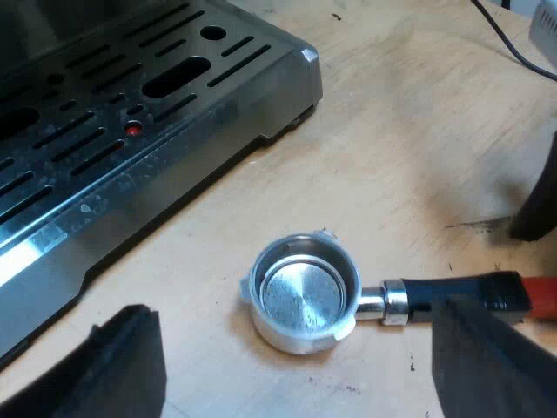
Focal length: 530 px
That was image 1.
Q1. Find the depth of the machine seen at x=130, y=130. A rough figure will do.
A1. 12 inches

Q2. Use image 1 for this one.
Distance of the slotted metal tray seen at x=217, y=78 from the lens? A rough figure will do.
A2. 14 inches

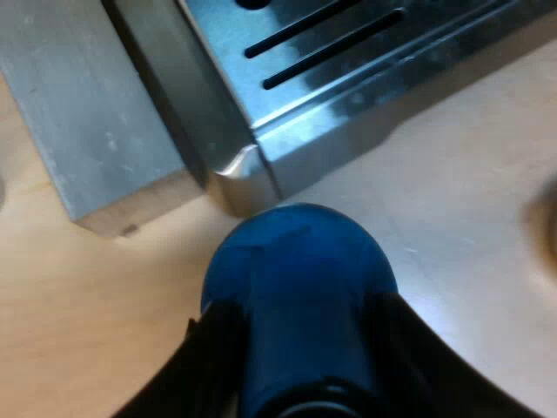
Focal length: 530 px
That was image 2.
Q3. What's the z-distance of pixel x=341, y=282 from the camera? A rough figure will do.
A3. 5 inches

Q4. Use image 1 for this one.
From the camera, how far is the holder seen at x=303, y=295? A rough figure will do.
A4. 12 inches

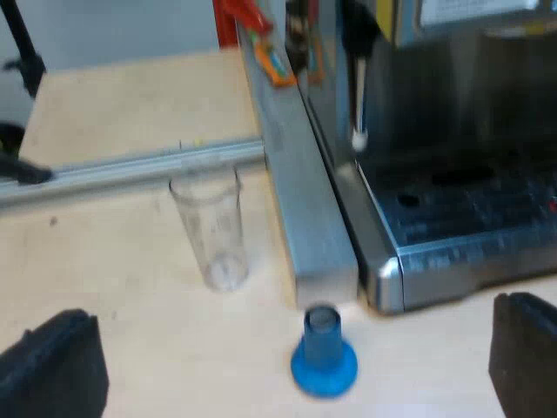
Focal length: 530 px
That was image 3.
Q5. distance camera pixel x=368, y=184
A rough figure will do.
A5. 18 inches

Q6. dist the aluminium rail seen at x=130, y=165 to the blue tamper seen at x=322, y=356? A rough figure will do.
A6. 12 inches

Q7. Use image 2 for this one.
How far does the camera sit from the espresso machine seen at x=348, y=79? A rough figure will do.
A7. 9 inches

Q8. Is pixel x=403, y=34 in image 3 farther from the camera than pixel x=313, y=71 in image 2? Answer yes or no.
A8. yes

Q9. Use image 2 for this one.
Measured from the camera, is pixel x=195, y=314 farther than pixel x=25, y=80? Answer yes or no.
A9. yes

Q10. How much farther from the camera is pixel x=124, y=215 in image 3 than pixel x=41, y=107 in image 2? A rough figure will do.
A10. 13 inches

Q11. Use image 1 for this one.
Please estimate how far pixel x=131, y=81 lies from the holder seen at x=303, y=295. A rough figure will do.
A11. 7 inches

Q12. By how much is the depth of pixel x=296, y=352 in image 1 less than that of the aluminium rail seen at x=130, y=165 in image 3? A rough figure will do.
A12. 11 inches

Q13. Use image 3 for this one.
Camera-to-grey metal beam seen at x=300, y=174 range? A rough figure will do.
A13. 19 inches

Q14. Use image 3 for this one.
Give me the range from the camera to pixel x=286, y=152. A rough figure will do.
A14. 20 inches

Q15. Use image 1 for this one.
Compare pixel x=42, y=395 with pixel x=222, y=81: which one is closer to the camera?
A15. pixel x=42, y=395

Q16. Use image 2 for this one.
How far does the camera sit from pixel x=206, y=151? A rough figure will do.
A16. 9 inches

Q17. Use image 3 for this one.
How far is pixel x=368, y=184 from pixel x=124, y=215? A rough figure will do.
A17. 10 inches

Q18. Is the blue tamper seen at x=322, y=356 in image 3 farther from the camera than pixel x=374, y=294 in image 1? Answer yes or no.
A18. yes

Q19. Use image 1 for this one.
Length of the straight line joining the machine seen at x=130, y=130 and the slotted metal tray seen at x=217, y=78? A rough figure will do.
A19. 3 inches

